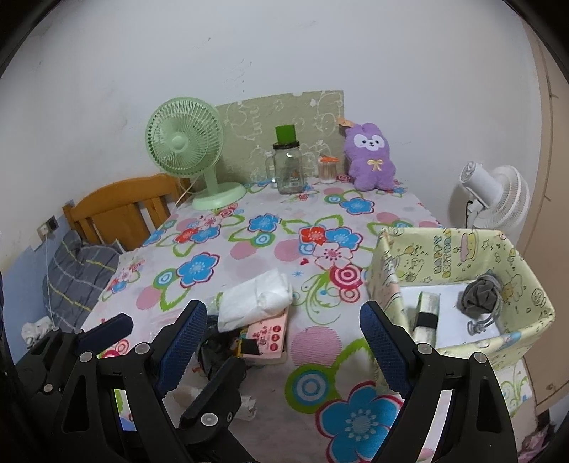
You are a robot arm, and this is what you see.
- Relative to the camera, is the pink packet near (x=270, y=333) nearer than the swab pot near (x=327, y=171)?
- yes
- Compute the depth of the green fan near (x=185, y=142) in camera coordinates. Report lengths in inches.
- 17.4 in
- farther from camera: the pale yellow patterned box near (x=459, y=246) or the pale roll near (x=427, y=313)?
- the pale yellow patterned box
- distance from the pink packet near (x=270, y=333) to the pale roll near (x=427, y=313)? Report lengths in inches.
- 6.2 in
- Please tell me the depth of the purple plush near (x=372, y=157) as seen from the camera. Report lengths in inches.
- 20.6 in
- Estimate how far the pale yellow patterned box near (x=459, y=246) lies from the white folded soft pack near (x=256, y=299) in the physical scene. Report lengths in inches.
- 9.9 in
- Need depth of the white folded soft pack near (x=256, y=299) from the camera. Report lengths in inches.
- 8.5 in
